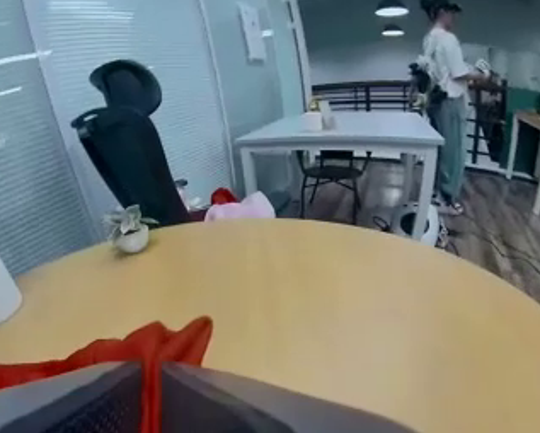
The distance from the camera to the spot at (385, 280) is 35.3 cm.
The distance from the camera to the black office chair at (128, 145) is 56.7 cm.
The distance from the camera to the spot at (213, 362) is 23.6 cm.
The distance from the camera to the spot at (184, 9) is 124.0 cm.
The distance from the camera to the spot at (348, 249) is 42.4 cm.
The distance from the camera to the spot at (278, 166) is 243.0 cm.
